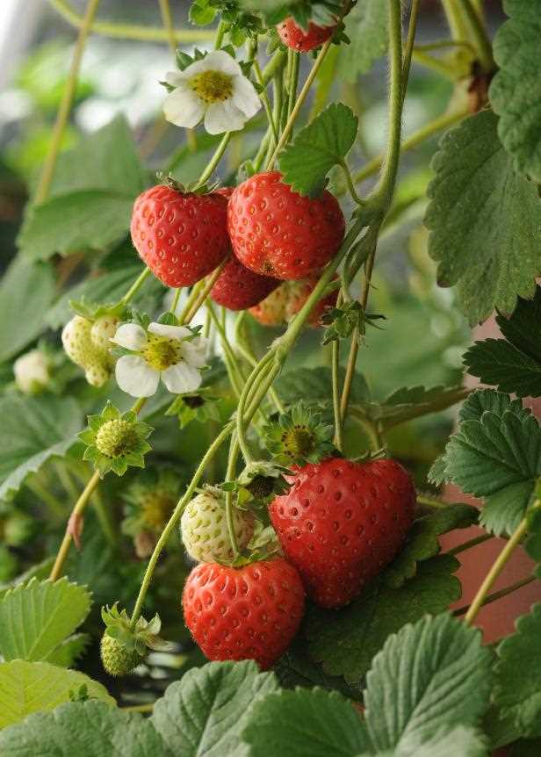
Prompt: the ripe red strawberry located at (343,524), width
Reply in plain English.
Response: Around 3.7 cm, I'd say.

Prompt: How wide is the unripe white strawberry located at (212,529) where the fingers would close on it? Reply in plain English.
Response: That'd be about 1.8 cm.

Prompt: I want to know how far the large green leaf located at (378,616) is from the camera. Reply in plain English.
Response: Somewhere near 36.4 cm.

Prompt: What's the distance from my viewpoint to the unripe white strawberry located at (212,529)? Reply in plain English.
Response: 36.1 cm from the camera.

Prompt: How far does the camera sit from the ripe red strawberry located at (343,524)? Reply in plain English.
Response: Close to 36.2 cm.

